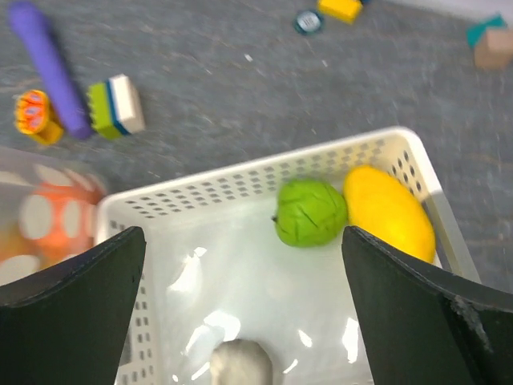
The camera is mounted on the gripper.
Hey, is the white perforated basket @ (185, 210) off to the right of your fingertips? Write 1 for yes and 0 for no.
0
Relative to the green fruit @ (311, 220), is the white perforated basket @ (185, 210) on the left or the right in the image?
left
